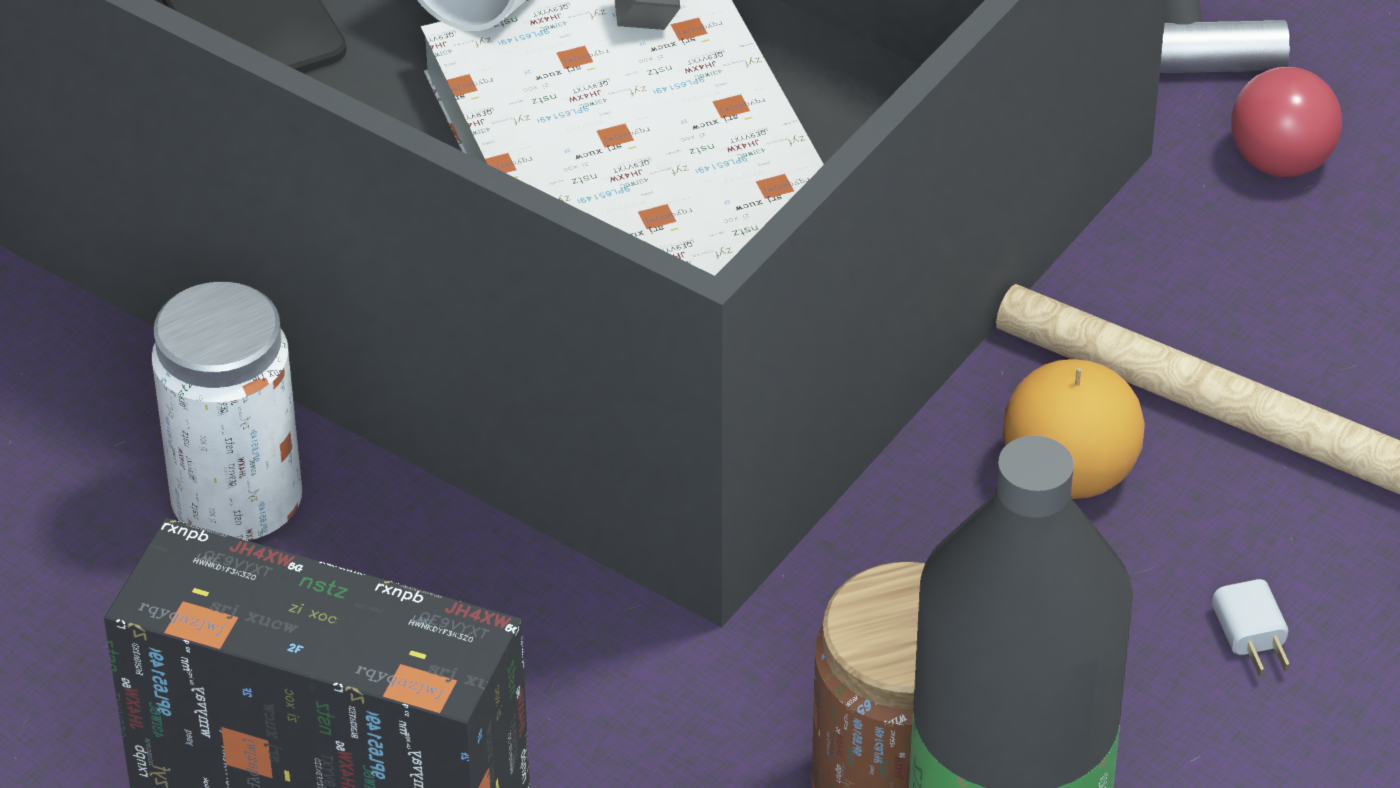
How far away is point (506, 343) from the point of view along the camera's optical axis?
2.067 metres

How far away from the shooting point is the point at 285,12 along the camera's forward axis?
2.396m

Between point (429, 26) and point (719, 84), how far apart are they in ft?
0.530

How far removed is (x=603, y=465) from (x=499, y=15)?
13.62 inches

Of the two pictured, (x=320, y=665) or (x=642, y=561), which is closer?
(x=320, y=665)

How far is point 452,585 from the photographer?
6.979 feet

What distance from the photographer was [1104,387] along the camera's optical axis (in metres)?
2.131

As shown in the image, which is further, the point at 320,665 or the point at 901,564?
the point at 901,564

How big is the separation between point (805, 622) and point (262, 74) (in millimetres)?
367

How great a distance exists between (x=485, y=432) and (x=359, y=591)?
299 millimetres

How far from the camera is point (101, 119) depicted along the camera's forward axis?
2156 millimetres

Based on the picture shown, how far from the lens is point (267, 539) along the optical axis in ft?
7.047

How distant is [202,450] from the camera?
6.867ft

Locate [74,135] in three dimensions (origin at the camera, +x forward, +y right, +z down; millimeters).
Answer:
(2179, -310, -128)

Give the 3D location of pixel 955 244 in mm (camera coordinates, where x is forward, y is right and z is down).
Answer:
(2152, 125, -73)

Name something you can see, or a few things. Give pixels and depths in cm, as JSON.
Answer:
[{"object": "jar", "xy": [226, 410], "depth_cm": 207.2}, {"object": "bottle", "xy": [1021, 638], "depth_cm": 178.2}]

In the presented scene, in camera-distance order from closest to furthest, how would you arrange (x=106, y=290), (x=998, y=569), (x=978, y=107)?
(x=998, y=569) → (x=978, y=107) → (x=106, y=290)

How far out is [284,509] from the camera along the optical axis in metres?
2.140
